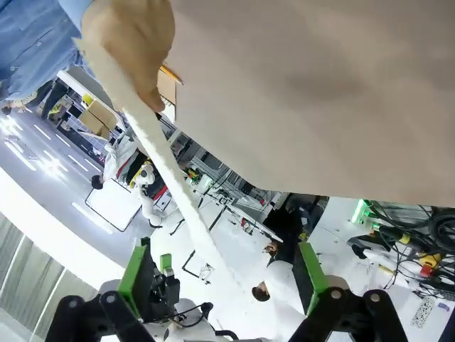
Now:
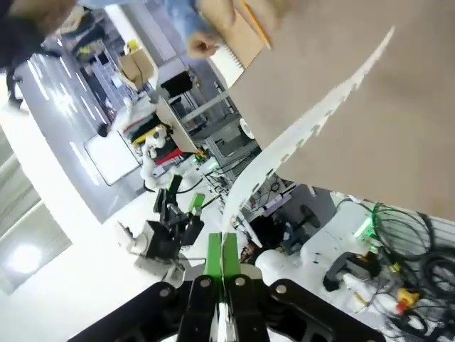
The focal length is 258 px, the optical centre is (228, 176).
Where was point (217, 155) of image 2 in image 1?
[208, 171]
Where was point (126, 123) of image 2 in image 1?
[115, 168]
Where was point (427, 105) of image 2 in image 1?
[355, 98]
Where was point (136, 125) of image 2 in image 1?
[125, 166]
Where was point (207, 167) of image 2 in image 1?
[203, 186]
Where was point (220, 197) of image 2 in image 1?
[226, 207]
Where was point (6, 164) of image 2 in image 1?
[21, 246]
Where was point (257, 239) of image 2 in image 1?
[275, 235]
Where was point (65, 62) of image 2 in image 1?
[41, 127]
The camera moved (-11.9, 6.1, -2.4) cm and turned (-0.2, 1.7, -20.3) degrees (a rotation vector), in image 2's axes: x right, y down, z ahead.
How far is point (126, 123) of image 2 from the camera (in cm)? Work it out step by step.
In image 1: (115, 168)
Lens distortion: too large to triangulate
Depth by eye ≈ 370.0 cm
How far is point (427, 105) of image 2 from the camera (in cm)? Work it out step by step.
In image 1: (355, 98)
Lens distortion: too large to triangulate
Depth by eye ≈ 25.3 cm
